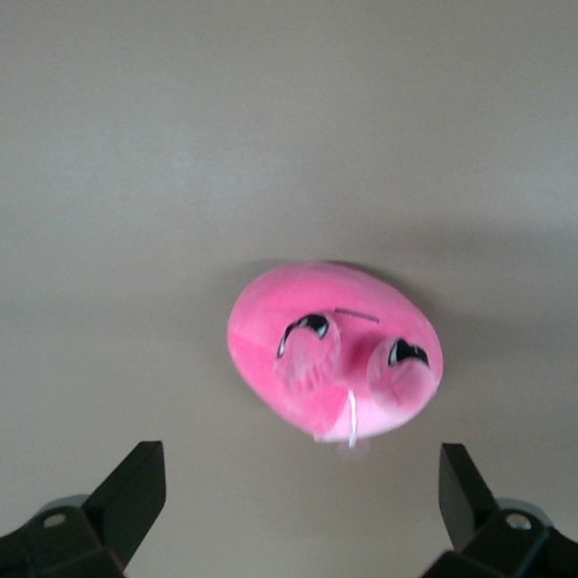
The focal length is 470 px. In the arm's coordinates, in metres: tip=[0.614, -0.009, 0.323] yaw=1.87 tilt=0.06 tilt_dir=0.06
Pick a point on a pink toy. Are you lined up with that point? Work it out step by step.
Pink toy: at (342, 355)
Going straight down, the gripper lands at: (318, 361)
Gap right in the picture ≈ 0.016 m
Gap up in the picture ≈ -0.006 m
Picture right, in the arm's axes = (cos(yaw), sin(yaw)) = (cos(1.87), sin(1.87)) = (-0.295, 0.956)
Picture up, in the arm's axes = (-sin(yaw), cos(yaw)) = (-0.956, -0.295)
Move = gap right × picture right + gap up × picture up = 0.016 × (-0.295, 0.956) + (-0.006) × (-0.956, -0.295) = (0.001, 0.017) m
Target = tip + move = (0.614, -0.009) + (0.001, 0.017) = (0.615, 0.008) m
Length of the move = √(0.001² + 0.017²) = 0.017 m
Lined up (within 0.02 m)? 0.017 < 0.02, so yes
